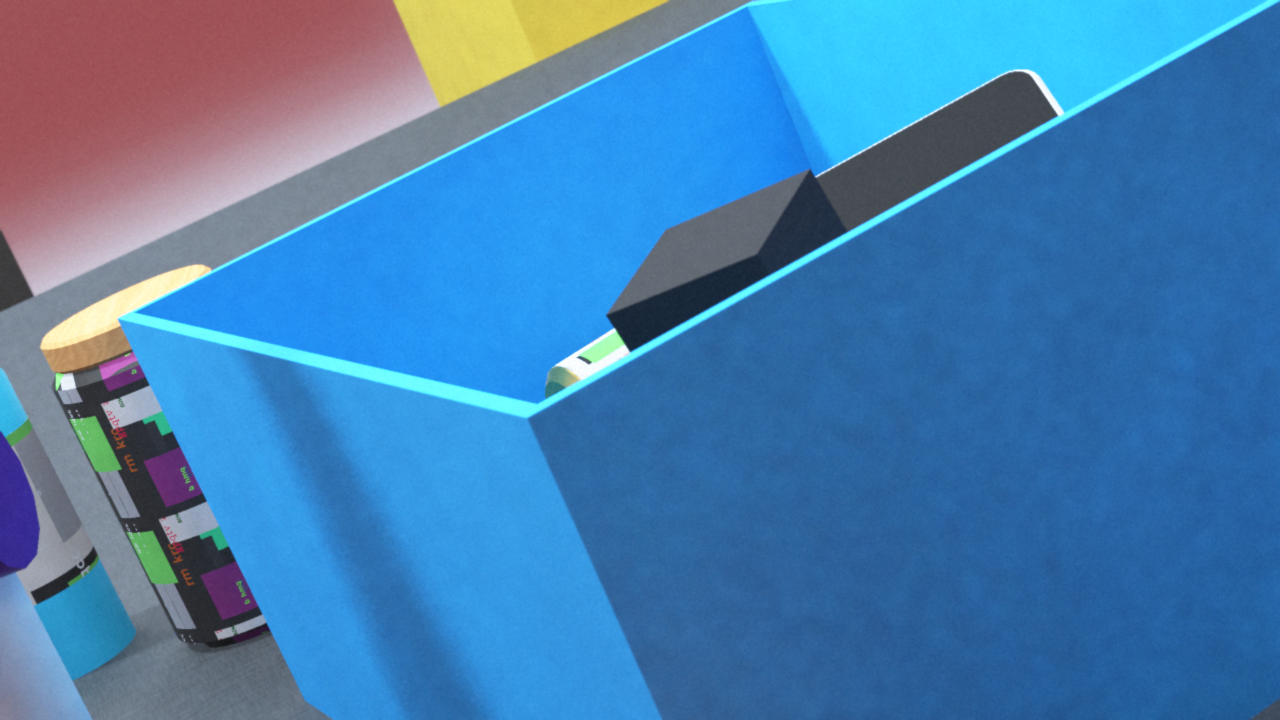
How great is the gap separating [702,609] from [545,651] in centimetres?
6.9

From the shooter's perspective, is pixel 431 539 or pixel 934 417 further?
pixel 431 539

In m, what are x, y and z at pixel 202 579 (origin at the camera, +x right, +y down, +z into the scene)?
(-0.190, 0.095, 1.019)

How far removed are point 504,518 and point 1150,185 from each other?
18.5 centimetres

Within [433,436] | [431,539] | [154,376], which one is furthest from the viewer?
[154,376]

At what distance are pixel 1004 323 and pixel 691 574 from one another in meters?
0.104

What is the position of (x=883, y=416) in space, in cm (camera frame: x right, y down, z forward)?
(5.9, 1.4, 56.9)

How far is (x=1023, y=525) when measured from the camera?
0.589 meters

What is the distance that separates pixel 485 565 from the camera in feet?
2.018

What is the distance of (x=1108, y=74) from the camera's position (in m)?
0.794

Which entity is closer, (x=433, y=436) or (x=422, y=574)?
(x=433, y=436)

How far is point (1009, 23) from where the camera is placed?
32.66 inches

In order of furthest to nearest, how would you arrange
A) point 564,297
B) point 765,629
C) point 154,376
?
point 564,297 > point 154,376 > point 765,629

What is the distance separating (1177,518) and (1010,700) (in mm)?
67

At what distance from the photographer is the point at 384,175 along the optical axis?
2.143m

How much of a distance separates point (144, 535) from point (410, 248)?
0.196 meters

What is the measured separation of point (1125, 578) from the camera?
604 millimetres

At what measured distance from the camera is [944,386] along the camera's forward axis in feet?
1.889

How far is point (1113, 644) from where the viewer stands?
604 mm

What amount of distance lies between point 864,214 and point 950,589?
0.180 m

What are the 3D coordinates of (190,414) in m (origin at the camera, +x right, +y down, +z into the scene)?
(-0.164, 0.020, 0.855)

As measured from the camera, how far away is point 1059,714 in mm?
598

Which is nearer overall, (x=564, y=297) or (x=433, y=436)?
(x=433, y=436)
